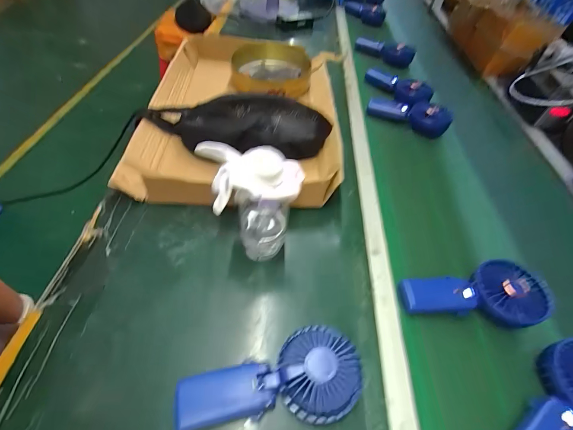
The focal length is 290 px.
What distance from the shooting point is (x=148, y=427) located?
28.4 cm

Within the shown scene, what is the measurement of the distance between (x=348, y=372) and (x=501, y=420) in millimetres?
207

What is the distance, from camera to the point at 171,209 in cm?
44.6

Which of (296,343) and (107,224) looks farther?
(107,224)

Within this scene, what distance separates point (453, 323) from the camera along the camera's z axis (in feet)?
1.228

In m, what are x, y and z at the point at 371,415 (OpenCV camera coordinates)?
(0.087, 0.205, 0.299)

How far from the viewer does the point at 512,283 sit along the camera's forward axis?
0.381 meters

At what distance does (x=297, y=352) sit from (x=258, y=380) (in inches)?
1.83

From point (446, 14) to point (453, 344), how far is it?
5.197 ft

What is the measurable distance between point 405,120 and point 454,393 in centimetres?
53.8

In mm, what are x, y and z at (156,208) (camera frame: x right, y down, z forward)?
(-195, -10, 441)

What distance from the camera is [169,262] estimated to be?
39.5 cm

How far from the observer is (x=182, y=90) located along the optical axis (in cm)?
77.2

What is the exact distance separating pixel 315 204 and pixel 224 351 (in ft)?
0.820

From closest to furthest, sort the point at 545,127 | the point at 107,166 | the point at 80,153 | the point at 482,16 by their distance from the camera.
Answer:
1. the point at 545,127
2. the point at 482,16
3. the point at 107,166
4. the point at 80,153

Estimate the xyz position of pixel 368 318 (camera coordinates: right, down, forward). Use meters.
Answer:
(0.103, 0.130, 0.368)

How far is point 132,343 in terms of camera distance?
320 millimetres

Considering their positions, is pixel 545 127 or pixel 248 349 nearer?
pixel 248 349

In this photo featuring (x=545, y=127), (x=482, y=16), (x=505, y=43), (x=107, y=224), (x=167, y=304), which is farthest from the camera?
(x=482, y=16)

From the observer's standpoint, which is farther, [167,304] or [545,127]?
[545,127]

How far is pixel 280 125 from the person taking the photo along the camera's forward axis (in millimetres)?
508

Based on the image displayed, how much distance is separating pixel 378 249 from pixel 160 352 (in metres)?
0.315

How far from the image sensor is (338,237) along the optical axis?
0.446 m
